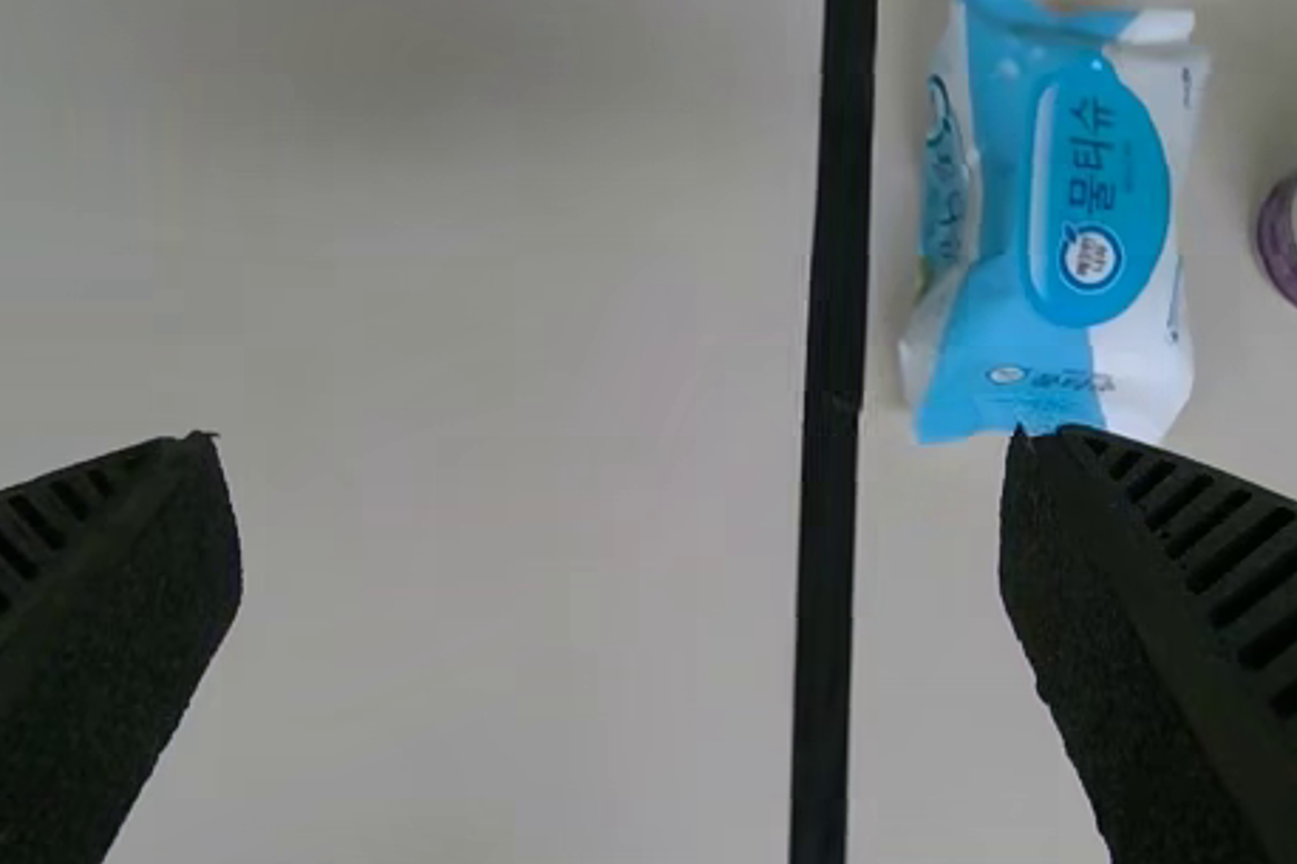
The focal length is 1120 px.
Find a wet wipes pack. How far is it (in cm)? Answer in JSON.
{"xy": [1046, 327], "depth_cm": 32.2}
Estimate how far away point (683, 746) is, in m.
0.338
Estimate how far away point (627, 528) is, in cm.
34.7
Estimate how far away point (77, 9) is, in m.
0.351
